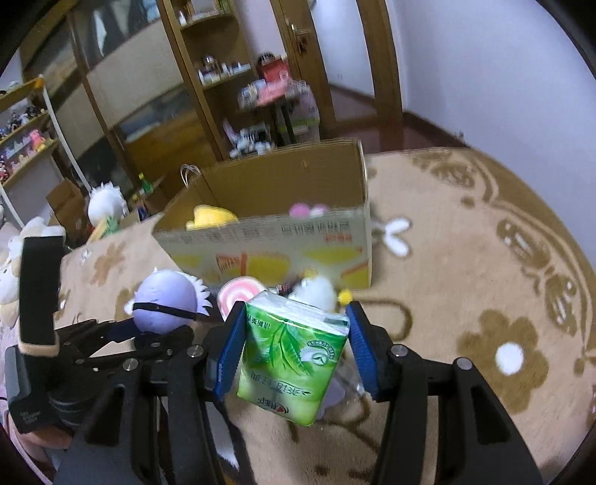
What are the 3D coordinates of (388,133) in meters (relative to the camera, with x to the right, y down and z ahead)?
(0.749, -0.942, 1.616)

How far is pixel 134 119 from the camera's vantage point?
106.7 cm

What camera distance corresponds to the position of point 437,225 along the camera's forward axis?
26.7cm

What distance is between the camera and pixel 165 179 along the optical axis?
1226mm

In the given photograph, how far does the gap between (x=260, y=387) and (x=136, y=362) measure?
0.073 meters

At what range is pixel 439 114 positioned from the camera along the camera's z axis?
1258mm

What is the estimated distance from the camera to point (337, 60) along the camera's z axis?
5.233ft

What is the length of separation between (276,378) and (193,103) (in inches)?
55.99

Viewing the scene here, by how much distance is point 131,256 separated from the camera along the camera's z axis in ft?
1.412

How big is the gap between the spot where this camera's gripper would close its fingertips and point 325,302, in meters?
0.084

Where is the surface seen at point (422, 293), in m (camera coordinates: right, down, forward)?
(0.133, 0.048, 0.216)

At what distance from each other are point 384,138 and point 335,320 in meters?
1.819

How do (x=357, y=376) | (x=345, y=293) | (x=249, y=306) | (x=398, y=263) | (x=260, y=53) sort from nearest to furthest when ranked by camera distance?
(x=249, y=306)
(x=357, y=376)
(x=345, y=293)
(x=398, y=263)
(x=260, y=53)

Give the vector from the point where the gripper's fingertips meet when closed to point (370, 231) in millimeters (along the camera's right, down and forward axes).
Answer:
(62, -50, 64)

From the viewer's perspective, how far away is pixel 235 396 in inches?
7.64

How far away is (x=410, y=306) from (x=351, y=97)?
217.4 cm

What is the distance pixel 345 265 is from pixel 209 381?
0.170 meters

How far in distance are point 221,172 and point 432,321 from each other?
0.338 m

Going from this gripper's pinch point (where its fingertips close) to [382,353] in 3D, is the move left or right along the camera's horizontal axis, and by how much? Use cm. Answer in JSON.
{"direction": "right", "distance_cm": 3.1}

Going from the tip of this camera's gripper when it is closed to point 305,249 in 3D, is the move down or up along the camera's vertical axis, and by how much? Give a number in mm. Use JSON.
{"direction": "up", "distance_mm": 35}

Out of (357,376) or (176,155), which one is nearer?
(357,376)

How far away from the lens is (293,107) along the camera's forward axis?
3.667 ft

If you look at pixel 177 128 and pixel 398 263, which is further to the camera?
pixel 177 128

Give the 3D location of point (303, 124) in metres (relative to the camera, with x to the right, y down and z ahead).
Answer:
(0.036, -0.823, 1.376)

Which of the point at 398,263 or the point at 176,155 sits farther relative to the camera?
the point at 176,155

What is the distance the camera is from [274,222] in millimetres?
186

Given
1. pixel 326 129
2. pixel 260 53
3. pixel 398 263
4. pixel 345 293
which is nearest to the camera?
pixel 345 293
